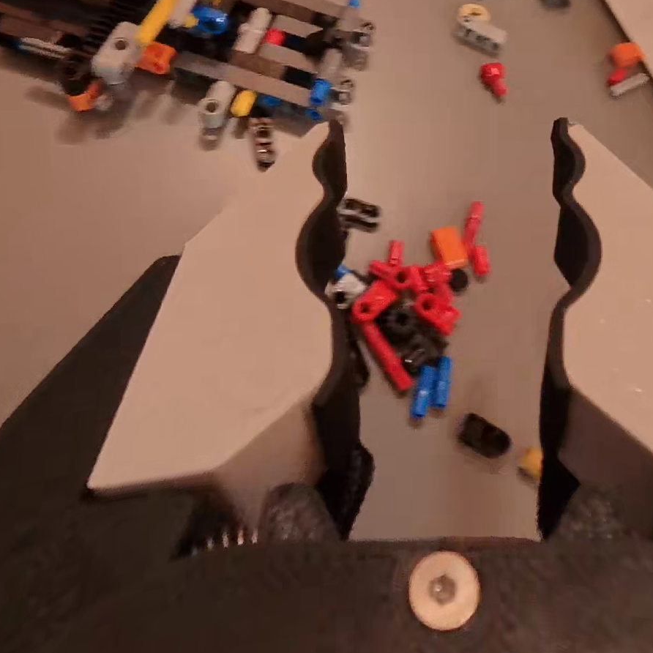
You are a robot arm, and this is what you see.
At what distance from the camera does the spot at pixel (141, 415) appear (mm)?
77 millimetres
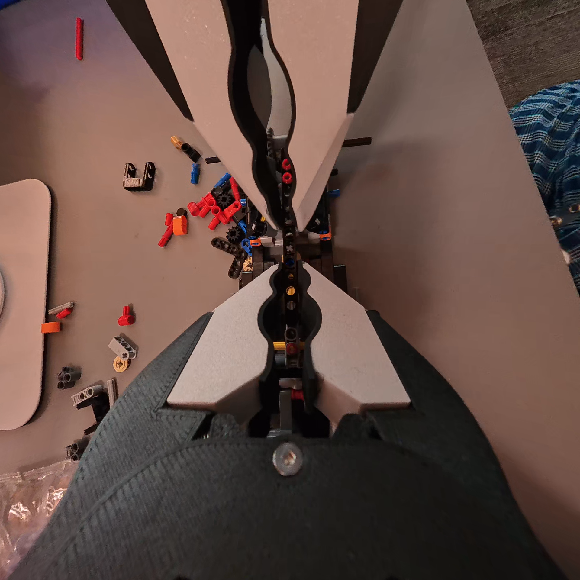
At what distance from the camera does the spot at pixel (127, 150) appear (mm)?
222 millimetres
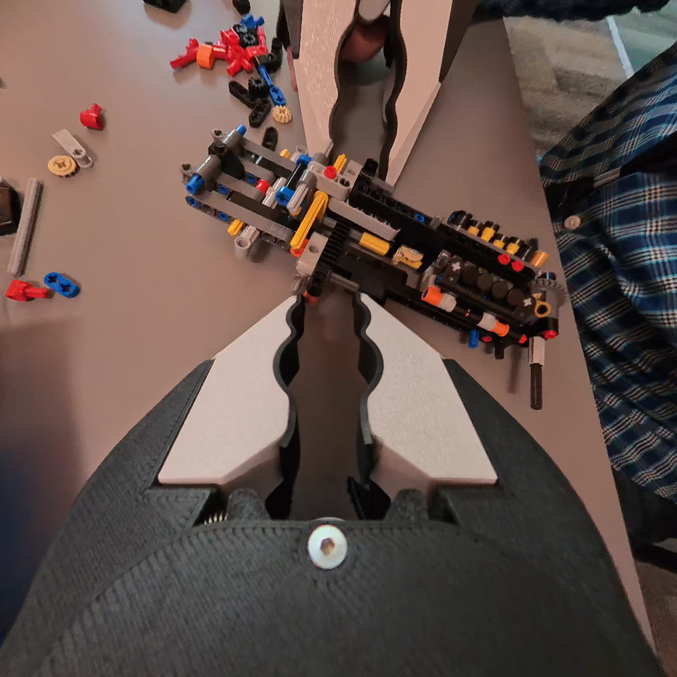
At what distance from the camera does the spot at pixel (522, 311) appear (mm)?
164 millimetres
